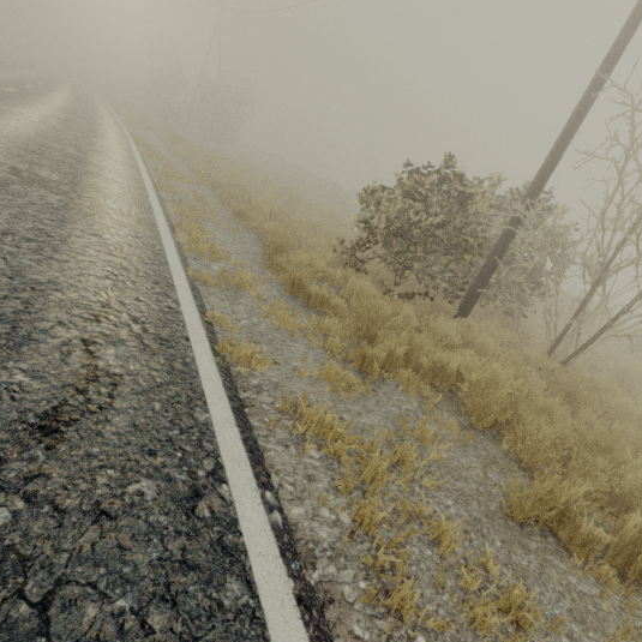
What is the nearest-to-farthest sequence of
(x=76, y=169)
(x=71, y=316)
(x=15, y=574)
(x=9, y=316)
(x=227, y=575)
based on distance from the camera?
(x=15, y=574) < (x=227, y=575) < (x=9, y=316) < (x=71, y=316) < (x=76, y=169)

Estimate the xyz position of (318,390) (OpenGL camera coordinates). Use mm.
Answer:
(-12, -682, -3754)

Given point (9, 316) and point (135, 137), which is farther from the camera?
point (135, 137)

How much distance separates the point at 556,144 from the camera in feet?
23.5

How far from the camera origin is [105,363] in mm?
2670

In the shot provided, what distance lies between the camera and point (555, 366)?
6.86m

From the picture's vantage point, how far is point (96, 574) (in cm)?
152

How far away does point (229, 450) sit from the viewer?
2401 mm

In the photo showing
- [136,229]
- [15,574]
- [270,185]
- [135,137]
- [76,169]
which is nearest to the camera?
[15,574]

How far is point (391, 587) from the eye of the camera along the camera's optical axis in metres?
2.10

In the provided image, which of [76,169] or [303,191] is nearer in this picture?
[76,169]

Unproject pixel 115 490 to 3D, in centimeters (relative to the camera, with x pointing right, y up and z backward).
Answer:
(-96, -80, -186)

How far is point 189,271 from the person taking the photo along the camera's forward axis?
5091 mm

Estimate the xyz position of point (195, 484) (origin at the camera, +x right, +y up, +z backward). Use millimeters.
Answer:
(-659, -865, -2073)

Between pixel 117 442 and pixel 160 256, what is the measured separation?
11.1 ft

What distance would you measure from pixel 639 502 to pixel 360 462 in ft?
10.1

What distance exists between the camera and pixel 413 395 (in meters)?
4.32

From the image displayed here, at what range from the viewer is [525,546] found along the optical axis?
2.77 meters

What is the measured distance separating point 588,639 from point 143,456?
2.85 metres

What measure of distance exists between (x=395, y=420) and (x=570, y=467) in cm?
227

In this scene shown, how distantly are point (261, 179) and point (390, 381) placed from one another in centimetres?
1766

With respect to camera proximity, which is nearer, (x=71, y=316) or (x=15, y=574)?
(x=15, y=574)
